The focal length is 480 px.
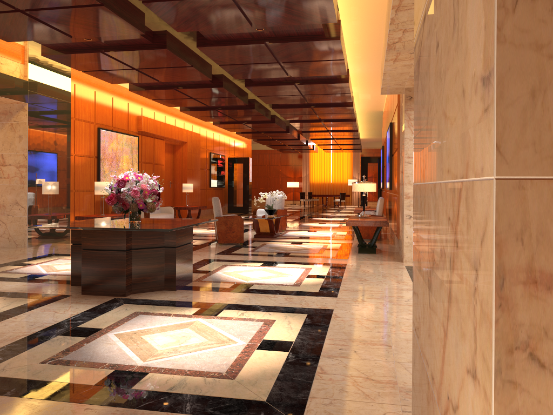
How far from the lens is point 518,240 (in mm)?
712

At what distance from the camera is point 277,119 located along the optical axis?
53.1 feet

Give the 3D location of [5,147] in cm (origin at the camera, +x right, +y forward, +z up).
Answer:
(-519, 917, 79)

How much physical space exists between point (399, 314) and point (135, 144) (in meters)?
10.4

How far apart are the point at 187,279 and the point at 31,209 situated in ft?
16.6

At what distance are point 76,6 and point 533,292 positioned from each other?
6.11 metres

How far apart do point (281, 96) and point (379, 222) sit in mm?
4336

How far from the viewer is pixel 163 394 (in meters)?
2.71

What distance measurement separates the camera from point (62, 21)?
6119 millimetres

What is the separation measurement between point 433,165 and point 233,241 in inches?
330

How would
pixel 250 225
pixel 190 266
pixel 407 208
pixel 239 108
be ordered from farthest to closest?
pixel 250 225
pixel 239 108
pixel 407 208
pixel 190 266

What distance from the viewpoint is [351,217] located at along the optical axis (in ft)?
29.9

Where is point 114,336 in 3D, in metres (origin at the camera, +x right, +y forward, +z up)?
(-1.26, 3.74, -1.16)

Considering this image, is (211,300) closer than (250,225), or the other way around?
(211,300)

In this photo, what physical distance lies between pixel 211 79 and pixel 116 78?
1.85 metres

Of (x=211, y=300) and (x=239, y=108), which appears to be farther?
(x=239, y=108)

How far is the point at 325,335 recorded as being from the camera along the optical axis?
3795 mm

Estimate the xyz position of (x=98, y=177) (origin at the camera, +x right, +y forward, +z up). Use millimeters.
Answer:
(-4277, 11501, 260)

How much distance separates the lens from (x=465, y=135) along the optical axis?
3.06ft

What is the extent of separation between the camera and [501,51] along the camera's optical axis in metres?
0.72

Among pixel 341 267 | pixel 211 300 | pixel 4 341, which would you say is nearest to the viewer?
pixel 4 341

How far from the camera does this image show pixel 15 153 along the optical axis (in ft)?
30.0

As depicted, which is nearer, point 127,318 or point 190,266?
point 127,318
